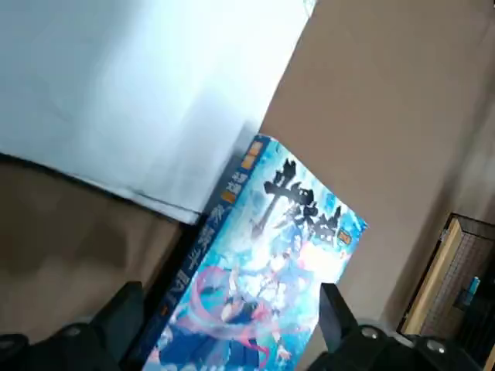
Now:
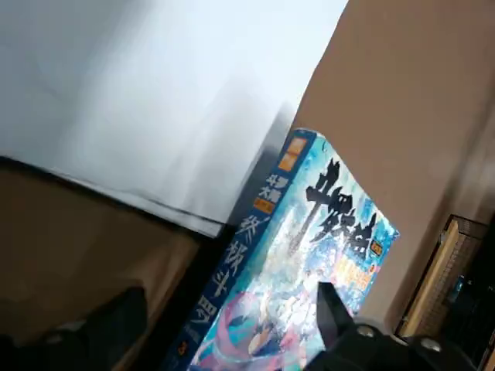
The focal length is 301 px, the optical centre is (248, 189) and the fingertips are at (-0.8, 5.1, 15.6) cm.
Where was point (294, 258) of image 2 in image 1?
[258, 241]
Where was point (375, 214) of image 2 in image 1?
[339, 207]
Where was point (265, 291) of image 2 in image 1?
[233, 268]
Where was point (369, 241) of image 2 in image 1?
[336, 231]
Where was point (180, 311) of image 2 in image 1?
[164, 282]
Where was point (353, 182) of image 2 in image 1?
[312, 178]
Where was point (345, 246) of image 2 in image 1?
[310, 234]
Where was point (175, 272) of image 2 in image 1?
[162, 252]
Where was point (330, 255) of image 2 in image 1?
[295, 241]
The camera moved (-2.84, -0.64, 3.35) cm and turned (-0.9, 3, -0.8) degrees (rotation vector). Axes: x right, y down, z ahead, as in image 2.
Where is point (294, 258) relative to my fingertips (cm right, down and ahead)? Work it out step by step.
Same point in image 1: (258, 241)
Lens distortion: small
Without the rotation = (258, 241) rotated by (0.9, -3, 0.8) degrees = (242, 236)
Shift in x = 242 - 294 = -52 px
Pixels from centre = 242 - 248 = -6 px
Depth = (focal length * move right - pixels from centre * move ahead) / shift = (301 * (-2.84) - (-6) * 3.35) / (-52) = (-854.84 - (-20.1)) / (-52) = -834.74 / (-52) = 16.1 cm
Right of the camera = (x - centre x) * depth / focal length = (294 - 248) * 16.1 / 301 = 2.5 cm
Down from the camera = (y - centre y) * depth / focal length = (258 - 189) * 16.1 / 301 = 3.7 cm
Offset = (right, down, depth) - fingertips = (2.5, 3.7, 16.1) - (-0.8, 5.1, 15.6) = (3.3, -1.4, 0.5) cm
Between the fingers? maybe
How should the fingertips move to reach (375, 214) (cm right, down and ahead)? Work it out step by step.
Same point in image 1: (339, 207)
Lens distortion: small
Without the rotation = (339, 207) rotated by (0.9, -3, 0.8) degrees = (322, 203)
Shift in x = 322 - 375 = -53 px
Pixels from centre = 322 - 248 = 74 px
Depth = (focal length * move right - pixels from centre * move ahead) / shift = (301 * (-2.84) - 74 * 3.35) / (-53) = (-854.84 - 247.9) / (-53) = -1102.74 / (-53) = 20.8 cm
Right of the camera = (x - centre x) * depth / focal length = (375 - 248) * 20.8 / 301 = 8.8 cm
Down from the camera = (y - centre y) * depth / focal length = (214 - 189) * 20.8 / 301 = 1.7 cm
Offset = (right, down, depth) - fingertips = (8.8, 1.7, 20.8) - (-0.8, 5.1, 15.6) = (9.6, -3.4, 5.2) cm
Between the fingers? no
